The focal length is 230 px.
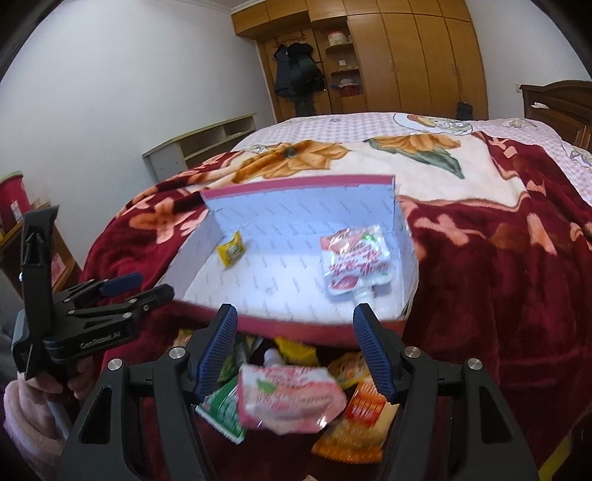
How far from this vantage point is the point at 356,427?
0.396 ft

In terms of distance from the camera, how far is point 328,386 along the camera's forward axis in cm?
14.5

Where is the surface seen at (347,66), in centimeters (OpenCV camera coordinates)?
(68.0, -247.1, 230.0)

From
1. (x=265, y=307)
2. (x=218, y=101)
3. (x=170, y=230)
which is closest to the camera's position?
(x=265, y=307)

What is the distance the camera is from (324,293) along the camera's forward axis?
24.0 centimetres

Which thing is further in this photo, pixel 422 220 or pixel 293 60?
pixel 293 60

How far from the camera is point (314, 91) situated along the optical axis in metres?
2.661

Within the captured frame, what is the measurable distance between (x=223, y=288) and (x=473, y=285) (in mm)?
286

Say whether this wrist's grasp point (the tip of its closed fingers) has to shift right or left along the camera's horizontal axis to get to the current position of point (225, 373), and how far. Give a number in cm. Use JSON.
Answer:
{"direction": "left", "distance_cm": 6.6}

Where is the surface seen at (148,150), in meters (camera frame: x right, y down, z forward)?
(-1.126, -0.738, 1.338)

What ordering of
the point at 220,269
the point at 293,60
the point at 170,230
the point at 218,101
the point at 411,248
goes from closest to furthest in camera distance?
1. the point at 411,248
2. the point at 220,269
3. the point at 170,230
4. the point at 218,101
5. the point at 293,60

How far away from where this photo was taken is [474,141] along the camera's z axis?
45.3cm

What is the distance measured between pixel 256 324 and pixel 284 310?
0.053m

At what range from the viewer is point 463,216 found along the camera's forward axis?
0.902ft

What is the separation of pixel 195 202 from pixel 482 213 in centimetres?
59.5

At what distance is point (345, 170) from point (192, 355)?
519 mm

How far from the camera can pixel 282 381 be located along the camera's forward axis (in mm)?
145

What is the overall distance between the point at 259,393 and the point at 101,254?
0.444 metres

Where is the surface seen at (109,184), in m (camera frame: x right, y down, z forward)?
(-1.247, -0.425, 1.085)

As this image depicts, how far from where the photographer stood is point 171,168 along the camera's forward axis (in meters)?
1.354

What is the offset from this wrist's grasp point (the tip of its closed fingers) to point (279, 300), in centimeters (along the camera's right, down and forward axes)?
(-2.0, 2.1, 11.8)

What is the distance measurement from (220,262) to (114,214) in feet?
4.625

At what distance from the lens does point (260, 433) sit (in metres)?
0.145

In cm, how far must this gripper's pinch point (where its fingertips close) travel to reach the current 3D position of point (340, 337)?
6.5

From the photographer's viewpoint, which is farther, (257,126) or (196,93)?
(257,126)

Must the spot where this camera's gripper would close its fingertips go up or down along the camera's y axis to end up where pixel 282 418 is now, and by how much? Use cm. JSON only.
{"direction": "down", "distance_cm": 7.0}

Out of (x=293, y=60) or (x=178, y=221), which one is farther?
(x=293, y=60)
